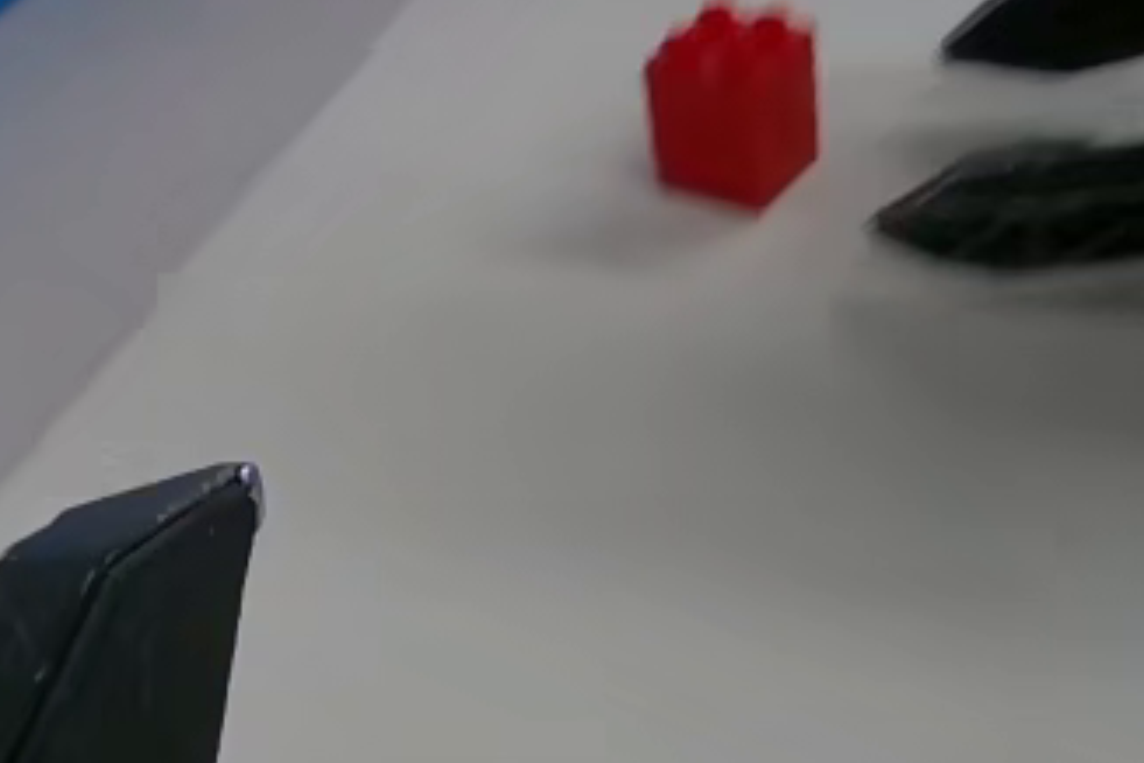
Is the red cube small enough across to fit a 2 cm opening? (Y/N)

N

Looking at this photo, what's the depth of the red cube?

~32.7 cm

